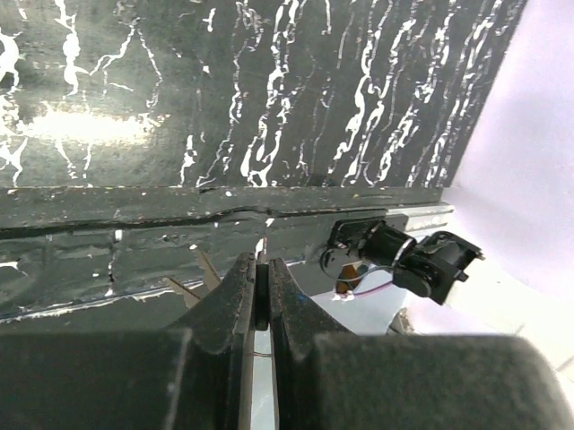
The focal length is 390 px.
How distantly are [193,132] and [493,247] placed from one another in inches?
25.45

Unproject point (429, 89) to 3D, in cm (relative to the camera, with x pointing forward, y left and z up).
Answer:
(54.9, -19.7, 17.5)

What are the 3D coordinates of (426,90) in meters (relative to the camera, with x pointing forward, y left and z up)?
(0.546, -0.192, 0.173)

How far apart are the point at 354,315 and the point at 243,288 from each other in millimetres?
620

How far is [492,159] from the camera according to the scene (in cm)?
73.1

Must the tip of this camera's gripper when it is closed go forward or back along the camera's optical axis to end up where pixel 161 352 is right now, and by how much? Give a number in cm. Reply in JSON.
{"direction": "back", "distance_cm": 11.6}

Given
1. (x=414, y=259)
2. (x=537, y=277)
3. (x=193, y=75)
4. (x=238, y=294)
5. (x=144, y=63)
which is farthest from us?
(x=537, y=277)

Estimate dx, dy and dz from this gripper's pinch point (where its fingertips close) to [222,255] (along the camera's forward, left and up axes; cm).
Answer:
(24.8, 5.6, -2.3)

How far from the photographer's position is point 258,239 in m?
0.43

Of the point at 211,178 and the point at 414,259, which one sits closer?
the point at 211,178

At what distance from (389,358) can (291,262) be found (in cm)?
45.4

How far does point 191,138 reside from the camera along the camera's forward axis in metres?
0.31

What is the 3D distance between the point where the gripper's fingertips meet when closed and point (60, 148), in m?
0.18

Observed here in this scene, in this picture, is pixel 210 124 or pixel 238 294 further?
pixel 210 124

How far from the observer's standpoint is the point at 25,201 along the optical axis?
0.809 ft

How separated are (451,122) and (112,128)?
1.806 ft

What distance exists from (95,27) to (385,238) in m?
0.45

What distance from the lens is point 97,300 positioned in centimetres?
30.9

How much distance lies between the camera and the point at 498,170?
2.384 feet

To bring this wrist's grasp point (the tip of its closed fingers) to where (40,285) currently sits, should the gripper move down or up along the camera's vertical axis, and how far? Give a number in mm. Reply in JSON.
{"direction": "down", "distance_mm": 33}

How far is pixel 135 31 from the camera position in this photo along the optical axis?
0.25 metres

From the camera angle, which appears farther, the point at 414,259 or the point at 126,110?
the point at 414,259

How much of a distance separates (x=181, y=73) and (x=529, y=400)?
29.5 centimetres

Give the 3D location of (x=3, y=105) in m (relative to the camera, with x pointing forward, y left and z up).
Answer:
(0.214, 0.164, 0.063)

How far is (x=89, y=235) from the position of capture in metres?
0.29

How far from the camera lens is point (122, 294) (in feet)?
1.07

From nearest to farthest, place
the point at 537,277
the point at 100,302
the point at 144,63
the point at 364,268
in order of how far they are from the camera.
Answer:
the point at 144,63
the point at 100,302
the point at 364,268
the point at 537,277
